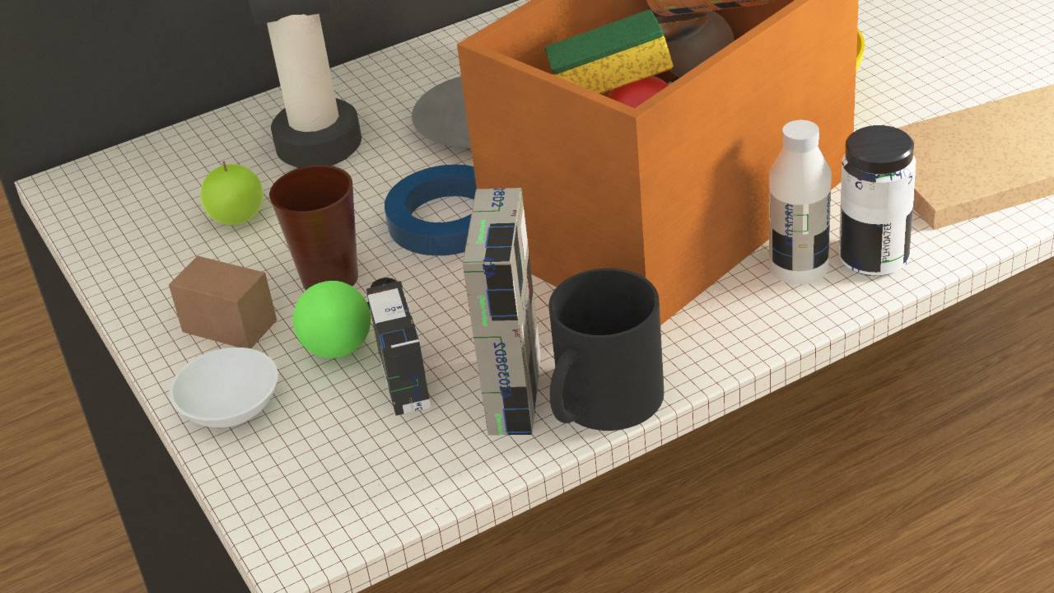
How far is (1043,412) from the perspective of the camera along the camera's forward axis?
230.0cm

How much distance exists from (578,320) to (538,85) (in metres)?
0.195

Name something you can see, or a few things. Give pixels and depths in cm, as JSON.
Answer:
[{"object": "box", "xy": [502, 310], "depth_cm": 123.1}]

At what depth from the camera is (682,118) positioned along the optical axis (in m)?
1.305

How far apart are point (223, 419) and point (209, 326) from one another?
140mm

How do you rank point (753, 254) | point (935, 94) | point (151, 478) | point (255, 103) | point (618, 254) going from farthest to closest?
1. point (151, 478)
2. point (255, 103)
3. point (935, 94)
4. point (753, 254)
5. point (618, 254)

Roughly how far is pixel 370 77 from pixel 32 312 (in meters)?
1.164

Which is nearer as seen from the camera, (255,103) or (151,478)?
(255,103)

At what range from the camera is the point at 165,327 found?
4.808 ft

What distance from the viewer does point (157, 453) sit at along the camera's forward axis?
197.2cm

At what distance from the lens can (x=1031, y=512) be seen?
215.5 cm

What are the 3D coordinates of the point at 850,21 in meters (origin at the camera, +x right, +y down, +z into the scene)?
(0.287, -0.245, 1.440)

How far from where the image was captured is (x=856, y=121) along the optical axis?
1.621m

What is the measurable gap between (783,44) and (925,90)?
339mm

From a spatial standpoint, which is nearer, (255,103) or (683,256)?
(683,256)

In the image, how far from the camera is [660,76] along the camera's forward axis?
1.592 meters

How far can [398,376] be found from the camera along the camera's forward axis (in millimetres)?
1318

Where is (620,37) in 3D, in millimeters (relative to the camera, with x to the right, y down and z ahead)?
(80, -221, 1382)
